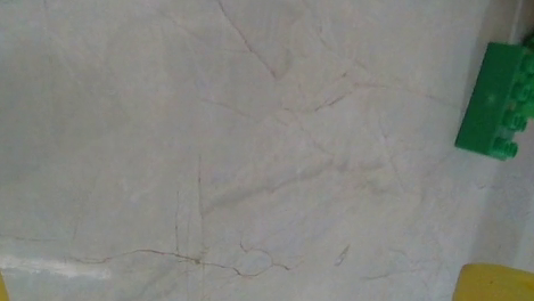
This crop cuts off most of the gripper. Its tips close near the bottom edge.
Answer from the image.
distance camera the green lego located at (510, 97)
Give it in centimeters.
=> Roughly 24.4 centimetres
How far should the hand move laterally to line up with the green lego located at (510, 97) in centimeters?
=> Right 15.7 centimetres
